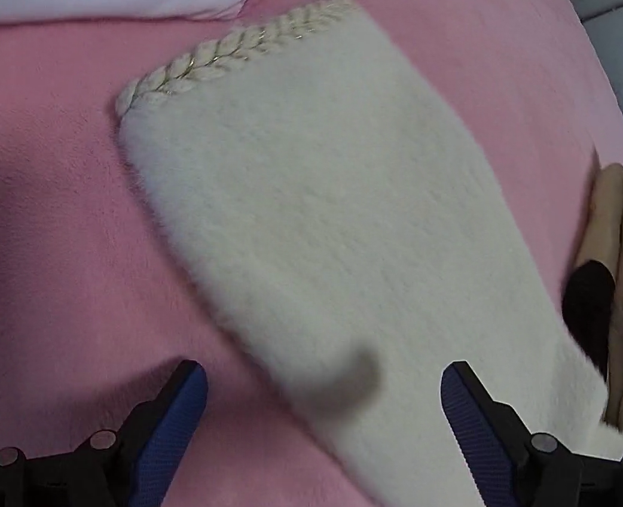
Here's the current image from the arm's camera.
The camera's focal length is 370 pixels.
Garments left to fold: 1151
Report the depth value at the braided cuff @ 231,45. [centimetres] Maybe 12.2 cm.
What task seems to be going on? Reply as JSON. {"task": "reaching for a fuzzy cream fabric item, perhaps to pick it up or fold it"}
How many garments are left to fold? There are 1151 garments left to fold.
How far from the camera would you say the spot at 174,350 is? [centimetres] 10.4 cm or so.
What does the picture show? A fuzzy cream-coloured fabric item with a braided trim at one end lies on a pink soft surface, with two dark gripper fingers reaching in from the bottom.
